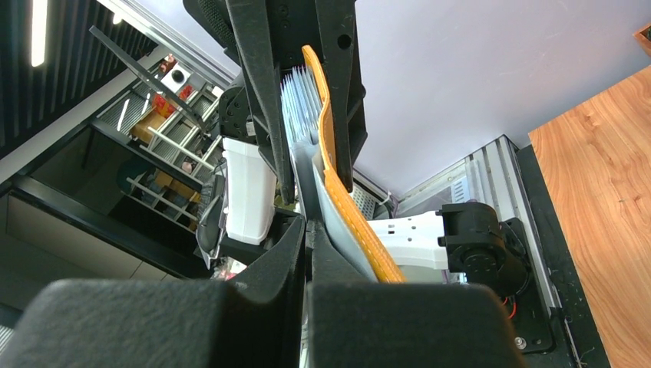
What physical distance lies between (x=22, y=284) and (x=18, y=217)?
0.709 meters

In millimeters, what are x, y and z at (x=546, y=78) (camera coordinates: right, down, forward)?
(385, -178, 560)

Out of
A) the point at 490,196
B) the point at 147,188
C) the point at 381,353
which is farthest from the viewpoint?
the point at 147,188

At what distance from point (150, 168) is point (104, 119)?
0.779 meters

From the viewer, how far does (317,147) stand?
14.3 cm

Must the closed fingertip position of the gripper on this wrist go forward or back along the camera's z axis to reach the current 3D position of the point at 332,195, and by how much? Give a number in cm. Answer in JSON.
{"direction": "back", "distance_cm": 2.9}

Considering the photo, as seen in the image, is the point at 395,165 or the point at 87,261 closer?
the point at 395,165

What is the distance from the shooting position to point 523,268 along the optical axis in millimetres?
430

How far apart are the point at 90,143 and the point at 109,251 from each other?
138.3 centimetres

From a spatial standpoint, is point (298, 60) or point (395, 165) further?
point (395, 165)

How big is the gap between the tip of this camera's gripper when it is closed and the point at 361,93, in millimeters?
100

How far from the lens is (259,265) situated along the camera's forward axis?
9.0cm

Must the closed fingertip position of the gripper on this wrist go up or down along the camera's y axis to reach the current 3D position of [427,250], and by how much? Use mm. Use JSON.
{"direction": "down", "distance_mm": 64}

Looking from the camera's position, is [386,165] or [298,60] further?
[386,165]

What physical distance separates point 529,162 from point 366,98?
319mm

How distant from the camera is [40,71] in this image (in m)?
2.956

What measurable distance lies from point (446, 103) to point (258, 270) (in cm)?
62.8

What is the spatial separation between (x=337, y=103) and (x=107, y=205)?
15.499 feet

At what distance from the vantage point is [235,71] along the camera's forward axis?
2.184 feet

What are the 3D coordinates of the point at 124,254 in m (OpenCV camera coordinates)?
(-2.240, 0.827, 3.711)

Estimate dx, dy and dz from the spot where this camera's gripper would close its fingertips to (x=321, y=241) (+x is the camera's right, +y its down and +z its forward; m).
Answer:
(0.006, 0.001, -0.039)

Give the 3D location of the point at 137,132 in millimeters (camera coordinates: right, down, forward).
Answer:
(-2281, -613, 4034)

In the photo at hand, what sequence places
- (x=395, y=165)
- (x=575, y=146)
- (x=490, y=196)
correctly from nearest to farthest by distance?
(x=575, y=146), (x=490, y=196), (x=395, y=165)

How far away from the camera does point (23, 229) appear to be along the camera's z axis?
350.5cm

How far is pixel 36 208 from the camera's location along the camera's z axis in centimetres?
338.9

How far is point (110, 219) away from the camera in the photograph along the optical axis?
12.309 feet

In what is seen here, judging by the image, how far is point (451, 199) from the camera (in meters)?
0.671
